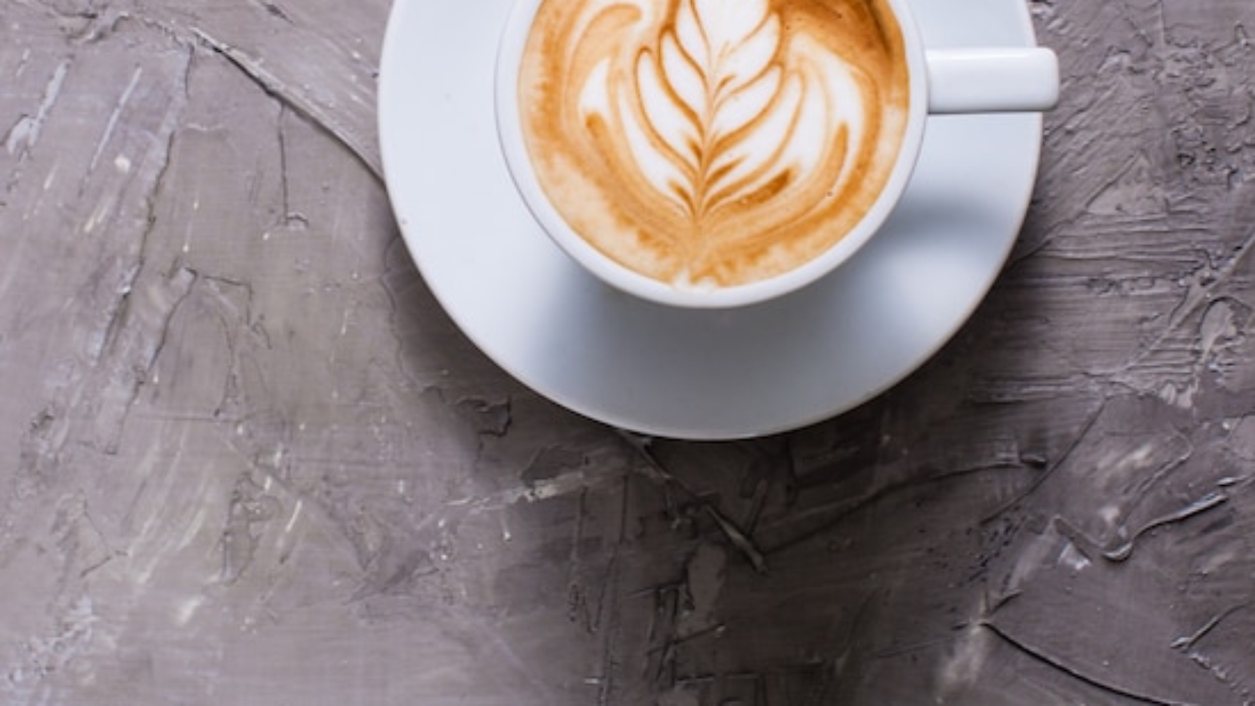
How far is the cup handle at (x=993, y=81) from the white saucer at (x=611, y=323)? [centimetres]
10.5 centimeters

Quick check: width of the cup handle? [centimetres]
1.3 centimeters

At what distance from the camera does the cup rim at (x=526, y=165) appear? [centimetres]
46.2 centimeters

